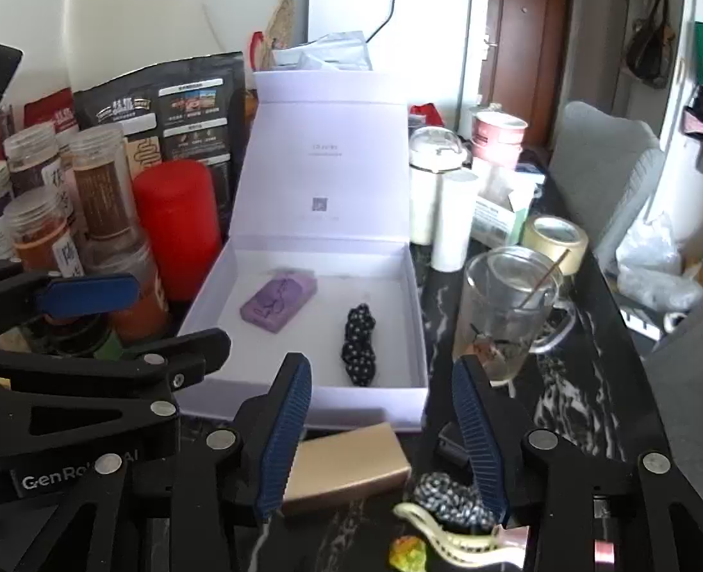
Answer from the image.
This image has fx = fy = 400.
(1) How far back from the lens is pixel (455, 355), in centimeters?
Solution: About 37.9cm.
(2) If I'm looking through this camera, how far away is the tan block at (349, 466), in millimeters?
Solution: About 261mm from the camera.
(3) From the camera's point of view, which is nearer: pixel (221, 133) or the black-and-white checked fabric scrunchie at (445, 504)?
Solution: Closer: the black-and-white checked fabric scrunchie at (445, 504)
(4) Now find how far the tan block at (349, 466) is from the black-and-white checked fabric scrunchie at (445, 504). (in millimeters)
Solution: My estimate is 74mm.
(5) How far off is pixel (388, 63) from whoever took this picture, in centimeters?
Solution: Approximately 96.6cm.
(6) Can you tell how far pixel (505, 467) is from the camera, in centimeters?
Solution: I'd estimate 7.4cm.
